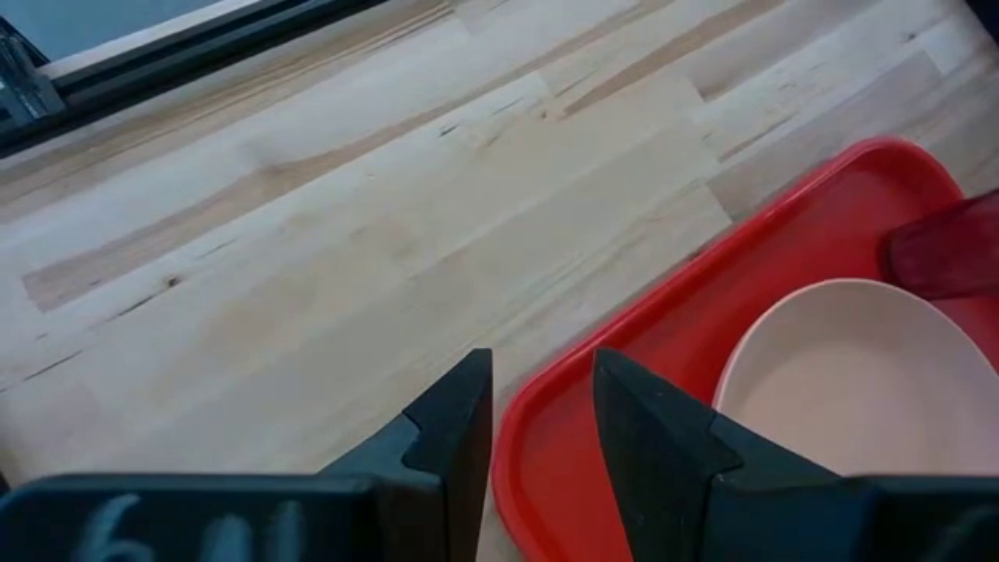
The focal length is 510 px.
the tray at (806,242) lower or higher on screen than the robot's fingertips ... higher
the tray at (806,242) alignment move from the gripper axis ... 23.0 centimetres to the right, 4.9 centimetres down
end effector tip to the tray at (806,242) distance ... 37.5 centimetres
